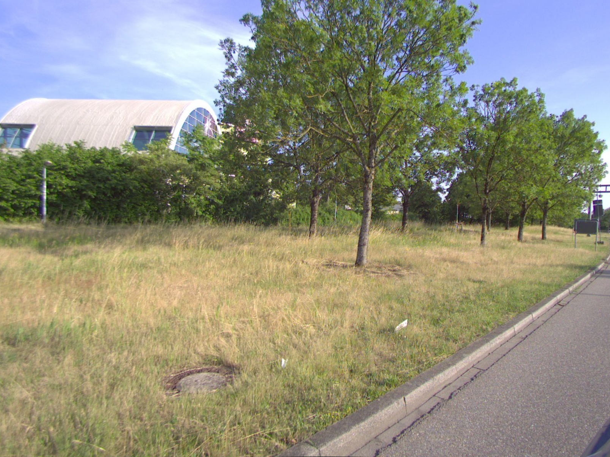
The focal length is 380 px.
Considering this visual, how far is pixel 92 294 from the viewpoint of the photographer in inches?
258

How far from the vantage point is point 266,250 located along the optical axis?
44.7ft

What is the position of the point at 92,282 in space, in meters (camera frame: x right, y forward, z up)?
(-4.06, 7.48, -0.99)

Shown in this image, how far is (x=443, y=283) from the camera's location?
8288 millimetres

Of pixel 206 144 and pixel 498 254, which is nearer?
pixel 498 254

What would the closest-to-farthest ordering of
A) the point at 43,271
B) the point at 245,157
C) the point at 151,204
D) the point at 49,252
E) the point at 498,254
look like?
the point at 43,271 → the point at 49,252 → the point at 498,254 → the point at 245,157 → the point at 151,204

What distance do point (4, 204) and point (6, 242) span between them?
11708 mm

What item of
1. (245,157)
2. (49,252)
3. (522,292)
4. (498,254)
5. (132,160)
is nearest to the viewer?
(522,292)

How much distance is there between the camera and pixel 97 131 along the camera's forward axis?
148ft

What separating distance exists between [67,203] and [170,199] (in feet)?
22.2

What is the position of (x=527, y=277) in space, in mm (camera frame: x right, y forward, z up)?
(5566, 9236, -1187)

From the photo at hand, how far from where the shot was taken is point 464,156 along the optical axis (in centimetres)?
2118

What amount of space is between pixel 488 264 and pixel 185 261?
9.94 meters

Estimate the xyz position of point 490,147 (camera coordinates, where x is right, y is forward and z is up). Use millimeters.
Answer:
(10154, 20156, 4240)

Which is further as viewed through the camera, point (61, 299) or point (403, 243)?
point (403, 243)

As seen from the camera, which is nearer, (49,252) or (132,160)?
(49,252)

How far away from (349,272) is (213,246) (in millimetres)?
6270

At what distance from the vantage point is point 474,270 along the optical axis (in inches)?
418

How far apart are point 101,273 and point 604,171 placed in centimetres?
3808

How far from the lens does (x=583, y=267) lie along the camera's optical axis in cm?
1169

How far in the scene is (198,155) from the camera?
98.2 feet

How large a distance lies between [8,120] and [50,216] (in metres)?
35.3

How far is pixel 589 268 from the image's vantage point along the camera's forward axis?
11.7m
